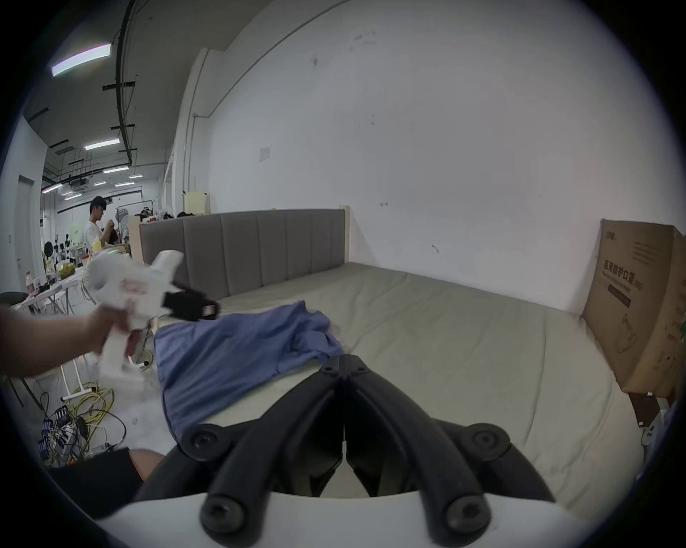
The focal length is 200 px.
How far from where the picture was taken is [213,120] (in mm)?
2674

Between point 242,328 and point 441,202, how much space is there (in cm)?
105.3

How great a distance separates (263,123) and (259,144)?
0.244 meters

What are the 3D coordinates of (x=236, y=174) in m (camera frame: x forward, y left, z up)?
(2.255, 1.411, 1.328)

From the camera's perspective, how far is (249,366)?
15.29 inches

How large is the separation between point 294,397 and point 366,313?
24.53 inches

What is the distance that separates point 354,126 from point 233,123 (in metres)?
2.318

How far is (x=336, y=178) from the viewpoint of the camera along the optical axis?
52.14 inches

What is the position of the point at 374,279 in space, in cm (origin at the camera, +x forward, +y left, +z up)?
(101.7, -16.2, -2.6)

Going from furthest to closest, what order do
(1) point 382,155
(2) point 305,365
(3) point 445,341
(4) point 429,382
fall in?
(1) point 382,155 → (3) point 445,341 → (2) point 305,365 → (4) point 429,382

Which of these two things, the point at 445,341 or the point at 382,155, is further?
the point at 382,155

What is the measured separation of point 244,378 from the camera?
357 mm

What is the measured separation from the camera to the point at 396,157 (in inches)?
40.64

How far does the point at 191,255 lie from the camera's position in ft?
2.039

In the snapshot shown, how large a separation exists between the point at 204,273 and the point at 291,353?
51.0 cm

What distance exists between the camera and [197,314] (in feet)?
0.903

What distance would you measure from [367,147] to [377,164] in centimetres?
14.0

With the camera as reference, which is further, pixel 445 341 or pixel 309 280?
pixel 309 280

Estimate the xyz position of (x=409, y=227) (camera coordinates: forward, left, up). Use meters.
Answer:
(1.094, -0.381, 0.267)

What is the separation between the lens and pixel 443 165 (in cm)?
87.9

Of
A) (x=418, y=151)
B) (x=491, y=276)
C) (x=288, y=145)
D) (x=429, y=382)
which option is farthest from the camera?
(x=288, y=145)

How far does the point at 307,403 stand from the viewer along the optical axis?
67 millimetres

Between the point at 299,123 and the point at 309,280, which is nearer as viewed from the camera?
the point at 309,280
